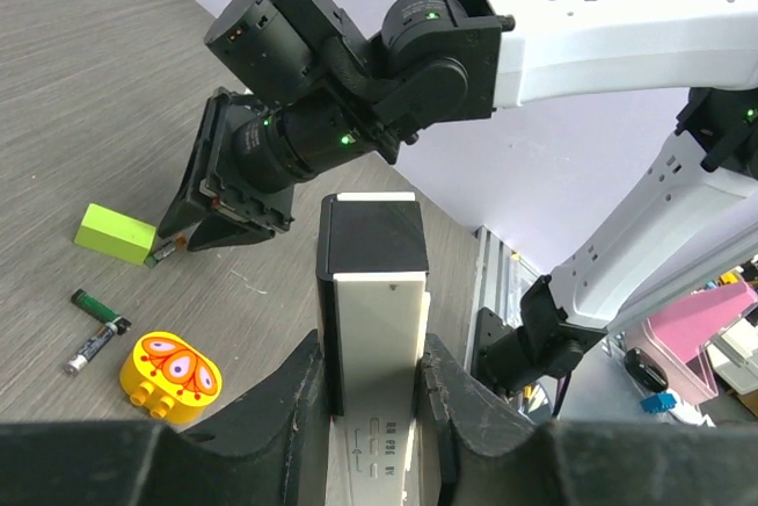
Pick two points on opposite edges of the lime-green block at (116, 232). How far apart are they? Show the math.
True size ≈ 3.3 cm
Edge pixels: (108, 255), (123, 215)
Size in pixels = sqrt((123 - 108)^2 + (255 - 215)^2) = 43 px
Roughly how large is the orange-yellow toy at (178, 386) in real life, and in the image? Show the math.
True size ≈ 5.8 cm
Edge pixels: (132, 353), (205, 406)
Size in pixels = sqrt((205 - 132)^2 + (406 - 353)^2) = 90 px
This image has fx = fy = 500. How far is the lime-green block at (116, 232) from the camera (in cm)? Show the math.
Depth = focal length * true size / size in pixels = 500 * 3.3 / 43 = 38.4 cm
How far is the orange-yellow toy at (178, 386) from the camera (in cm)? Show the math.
Depth = focal length * true size / size in pixels = 500 * 5.8 / 90 = 32.2 cm
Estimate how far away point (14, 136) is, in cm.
39.8
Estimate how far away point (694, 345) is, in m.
0.920
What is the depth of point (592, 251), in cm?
47.3
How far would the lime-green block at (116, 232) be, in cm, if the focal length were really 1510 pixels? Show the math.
Depth = focal length * true size / size in pixels = 1510 * 3.3 / 43 = 115.9 cm
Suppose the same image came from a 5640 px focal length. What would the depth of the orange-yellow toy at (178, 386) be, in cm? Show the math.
Depth = focal length * true size / size in pixels = 5640 * 5.8 / 90 = 363.5 cm
